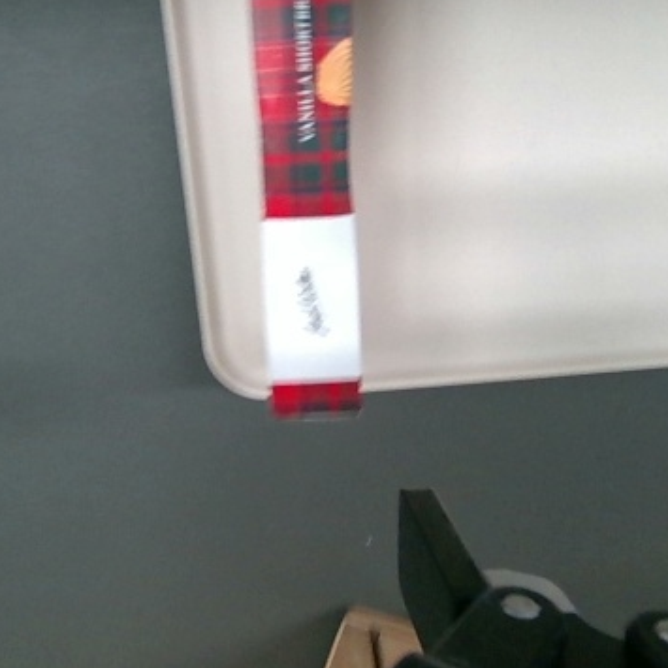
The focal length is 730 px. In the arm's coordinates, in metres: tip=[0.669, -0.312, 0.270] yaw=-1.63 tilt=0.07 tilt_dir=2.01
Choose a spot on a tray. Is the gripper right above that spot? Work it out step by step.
Tray: at (591, 111)
Where the gripper would land: (236, 265)
Gap right in the image ≈ 0.189 m
Gap up in the image ≈ 0.084 m
Image right, in the arm's axes = (cos(yaw), sin(yaw)) = (cos(-1.63), sin(-1.63)) = (-0.059, -0.998)
Image up, in the arm's axes = (-sin(yaw), cos(yaw)) = (0.998, -0.059)
Move = gap right × image right + gap up × image up = 0.189 × (-0.059, -0.998) + 0.084 × (0.998, -0.059) = (0.073, -0.194) m
Target = tip + move = (0.669, -0.312) + (0.073, -0.194) = (0.742, -0.506) m
Length of the move = √(0.073² + (-0.194)²) = 0.207 m
Lined up (within 0.02 m)? 0.207 ≥ 0.02, so no
